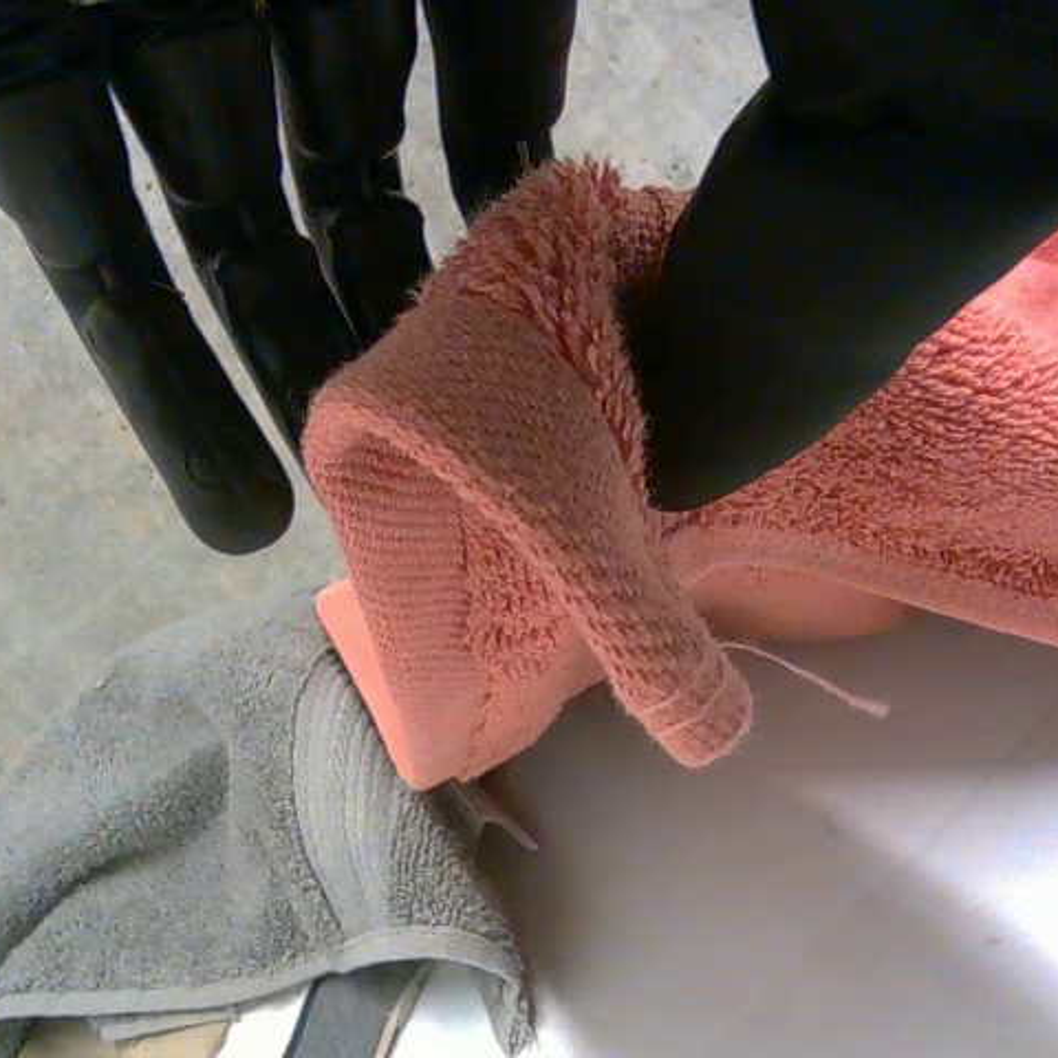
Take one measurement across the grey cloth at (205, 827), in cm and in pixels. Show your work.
Real span ≈ 14.8 cm
Edges: (203, 619), (207, 1011)
Apparent span = √((207 − 203)² + (1011 − 619)²) = 392 px
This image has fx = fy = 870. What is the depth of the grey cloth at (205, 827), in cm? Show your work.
Distance = focal length × real span ÷ apparent span = 870 × 14.8 ÷ 392 = 32.8 cm
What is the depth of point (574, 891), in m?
0.26
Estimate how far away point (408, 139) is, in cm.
66.7
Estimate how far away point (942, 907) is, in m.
0.19
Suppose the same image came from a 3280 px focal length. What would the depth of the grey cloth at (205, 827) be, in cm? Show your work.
Distance = focal length × real span ÷ apparent span = 3280 × 14.8 ÷ 392 = 123.8 cm
